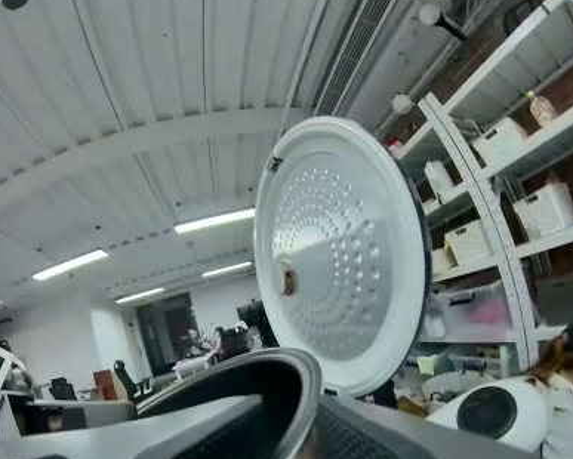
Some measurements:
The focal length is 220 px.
(1) the depth at the spot at pixel x=230, y=228? Reply in plain English.
Solution: The range from the camera to the spot at pixel x=230, y=228 is 414 centimeters.
(2) By how much does the camera's distance to the spot at pixel x=218, y=348 exceed its distance to the spot at pixel x=476, y=290? Reply in plain English.
Solution: Subtracting the depth of the spot at pixel x=476, y=290 from that of the spot at pixel x=218, y=348 gives 300 centimeters.
(3) Can you tell how far the spot at pixel x=203, y=308 is from the camera? Reply in plain English.
Solution: From the lens, the spot at pixel x=203, y=308 is about 517 centimeters away.
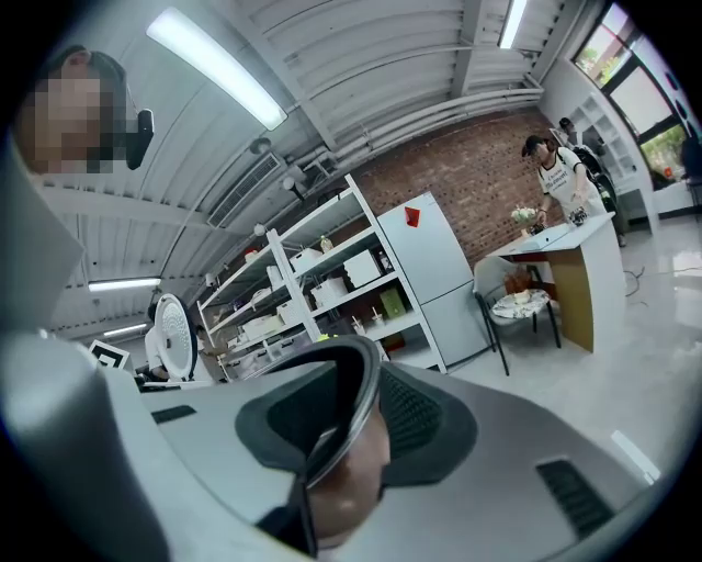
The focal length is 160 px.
(4) the depth at the spot at pixel x=264, y=294? Reply in plain English.
Solution: The range from the camera to the spot at pixel x=264, y=294 is 170 centimeters.
(5) By how much does the camera's distance to the spot at pixel x=327, y=188 exceed its distance to the spot at pixel x=271, y=237? Reply in plain English.
Solution: Subtracting the depth of the spot at pixel x=271, y=237 from that of the spot at pixel x=327, y=188 gives 47 centimeters.
(6) Can you tell how far the spot at pixel x=485, y=248 is from the camera? Reply in plain English.
Solution: From the lens, the spot at pixel x=485, y=248 is about 165 centimeters away.
